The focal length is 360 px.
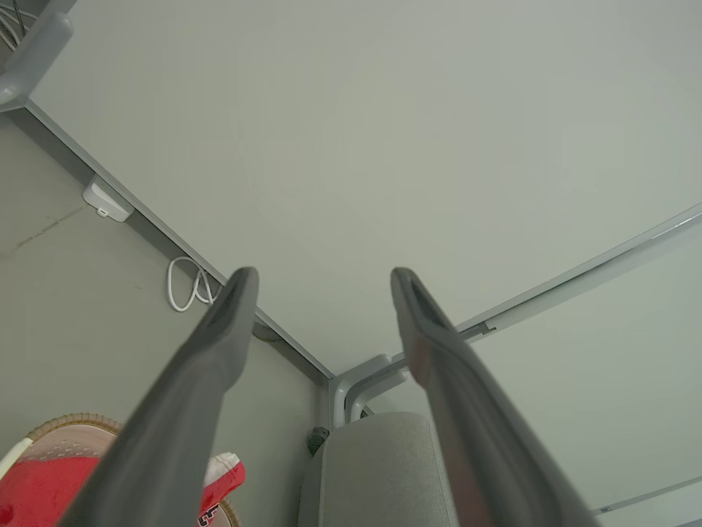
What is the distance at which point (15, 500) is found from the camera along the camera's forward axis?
1.036 ft

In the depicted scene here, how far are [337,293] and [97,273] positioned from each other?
0.480m

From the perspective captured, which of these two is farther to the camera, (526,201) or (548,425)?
(548,425)

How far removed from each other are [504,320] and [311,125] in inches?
25.30

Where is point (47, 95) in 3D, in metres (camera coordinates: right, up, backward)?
(-0.538, 0.298, -0.587)

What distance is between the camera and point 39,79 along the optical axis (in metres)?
0.572

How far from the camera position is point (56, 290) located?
0.552 m

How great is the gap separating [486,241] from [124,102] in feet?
2.437

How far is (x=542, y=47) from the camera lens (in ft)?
1.854

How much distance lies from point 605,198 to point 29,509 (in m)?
0.971

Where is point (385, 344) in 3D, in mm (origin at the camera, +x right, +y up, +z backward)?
(88, -207, -930)

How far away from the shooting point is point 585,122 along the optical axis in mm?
629

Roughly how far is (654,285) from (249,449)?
3.159ft

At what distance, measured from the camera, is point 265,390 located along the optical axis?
849mm

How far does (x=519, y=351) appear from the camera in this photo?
3.088 feet

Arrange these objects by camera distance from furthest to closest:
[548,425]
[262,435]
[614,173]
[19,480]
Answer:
[548,425] > [262,435] > [614,173] > [19,480]

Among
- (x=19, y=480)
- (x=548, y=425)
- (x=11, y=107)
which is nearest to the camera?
(x=19, y=480)

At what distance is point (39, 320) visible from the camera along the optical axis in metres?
0.509

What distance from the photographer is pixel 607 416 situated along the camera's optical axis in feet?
3.551

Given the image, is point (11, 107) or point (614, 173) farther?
point (614, 173)

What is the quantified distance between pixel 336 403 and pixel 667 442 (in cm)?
109.6

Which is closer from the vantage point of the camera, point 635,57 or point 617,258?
point 635,57

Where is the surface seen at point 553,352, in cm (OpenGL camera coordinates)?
(52.3, -23.0, -94.1)
